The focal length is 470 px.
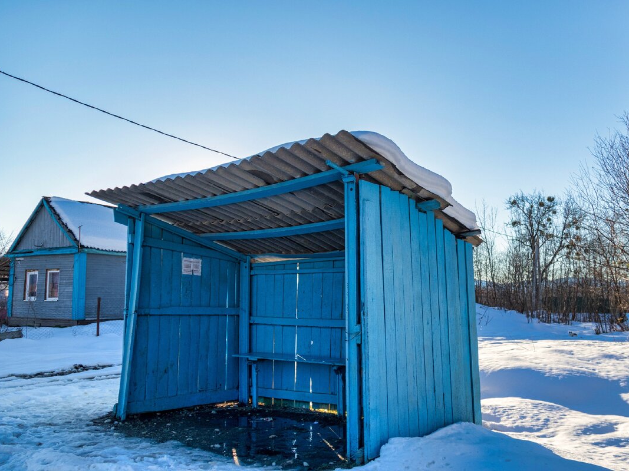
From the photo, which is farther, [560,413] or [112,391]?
[112,391]

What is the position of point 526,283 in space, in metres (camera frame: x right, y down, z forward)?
(11.45, 2.59, 25.33)

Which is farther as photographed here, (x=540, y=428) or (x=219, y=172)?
(x=540, y=428)

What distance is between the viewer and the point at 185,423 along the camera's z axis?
5.89m

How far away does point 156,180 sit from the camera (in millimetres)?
5187

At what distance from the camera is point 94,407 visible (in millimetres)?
6565

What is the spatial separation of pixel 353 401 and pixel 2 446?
3301mm

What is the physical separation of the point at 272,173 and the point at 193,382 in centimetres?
364

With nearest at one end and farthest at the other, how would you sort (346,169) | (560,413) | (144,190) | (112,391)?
(346,169)
(144,190)
(560,413)
(112,391)

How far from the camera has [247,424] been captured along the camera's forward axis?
5992 mm

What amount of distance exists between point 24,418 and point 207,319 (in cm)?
246

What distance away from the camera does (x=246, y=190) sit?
5061 millimetres

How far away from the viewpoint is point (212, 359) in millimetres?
6999

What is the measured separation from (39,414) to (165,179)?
11.7 feet

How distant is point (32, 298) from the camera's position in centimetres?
1977

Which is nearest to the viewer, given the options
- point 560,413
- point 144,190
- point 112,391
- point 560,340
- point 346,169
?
point 346,169

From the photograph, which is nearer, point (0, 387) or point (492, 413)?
point (492, 413)

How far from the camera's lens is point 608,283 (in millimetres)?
15103

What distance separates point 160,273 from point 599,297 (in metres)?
21.3

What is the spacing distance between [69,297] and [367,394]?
17.3 meters

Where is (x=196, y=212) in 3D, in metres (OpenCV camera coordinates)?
(-1.50, -0.30, 6.08)

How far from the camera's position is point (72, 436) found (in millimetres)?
5079

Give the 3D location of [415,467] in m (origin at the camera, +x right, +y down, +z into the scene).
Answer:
(0.78, 1.79, 3.63)
